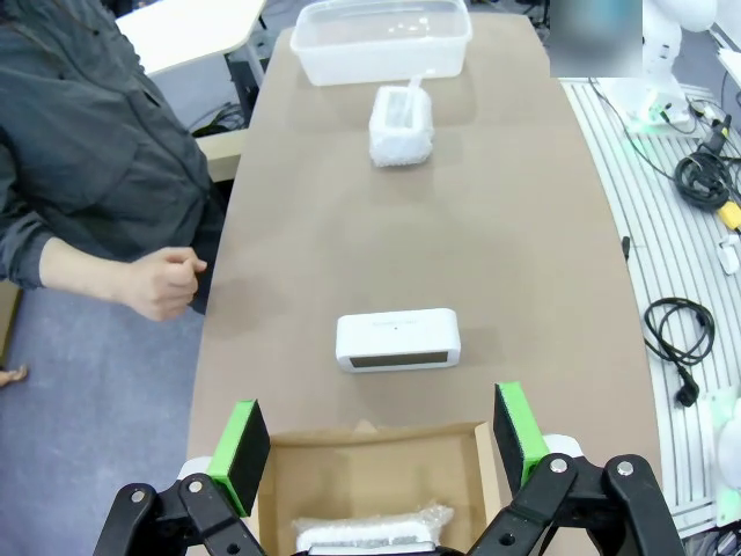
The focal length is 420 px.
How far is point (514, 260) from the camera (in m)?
0.548
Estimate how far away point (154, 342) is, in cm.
159.9
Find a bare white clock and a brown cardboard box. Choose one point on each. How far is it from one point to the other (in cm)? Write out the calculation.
Bare white clock: at (396, 341), depth ≈ 44.2 cm
Brown cardboard box: at (295, 477), depth ≈ 45.6 cm
Offset in the image plane ≈ 20.4 cm
Depth offset = 45.6 - 44.2 = 1.4 cm
Total distance = sqrt(offset in the image plane^2 + depth offset^2) = sqrt(20.4^2 + 1.4^2) = 20.4 cm
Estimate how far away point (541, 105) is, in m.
0.673
